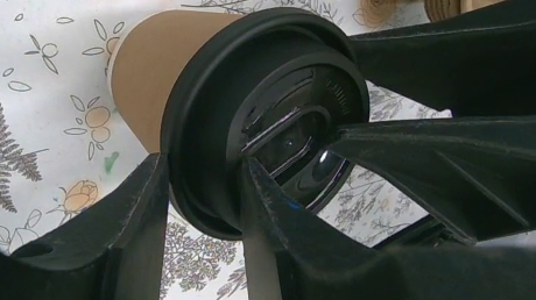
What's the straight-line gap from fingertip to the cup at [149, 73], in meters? 0.047 m
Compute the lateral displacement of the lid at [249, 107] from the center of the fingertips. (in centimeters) Right 1.4 cm
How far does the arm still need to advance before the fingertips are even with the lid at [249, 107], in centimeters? 0.7 cm
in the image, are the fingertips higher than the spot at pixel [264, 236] Yes
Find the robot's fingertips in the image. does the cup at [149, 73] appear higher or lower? Higher
